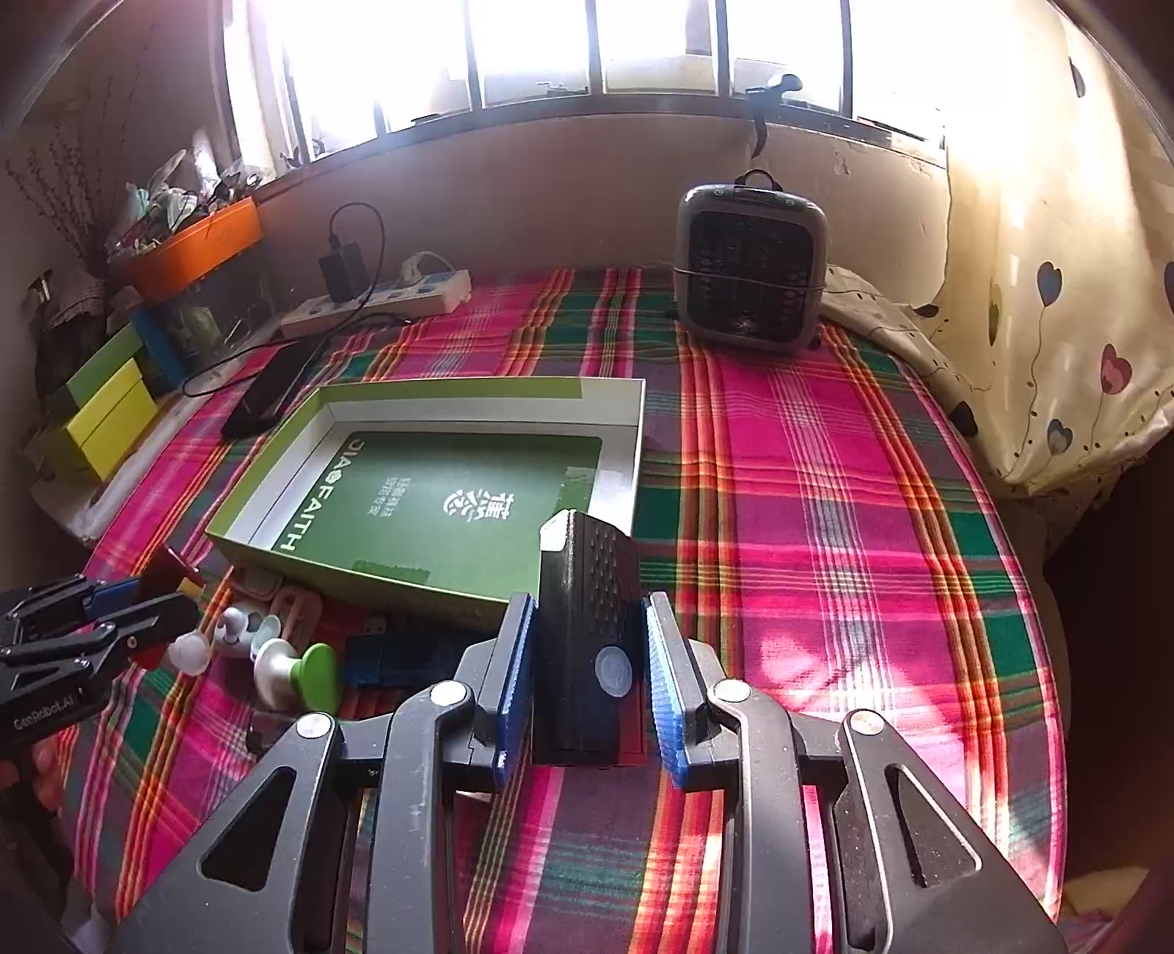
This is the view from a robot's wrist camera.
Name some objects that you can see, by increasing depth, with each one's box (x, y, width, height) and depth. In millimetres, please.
1. green cardboard box: [208, 377, 436, 256]; 248 mm
2. white power strip: [280, 270, 192, 68]; 426 mm
3. black power adapter: [319, 230, 51, 73]; 430 mm

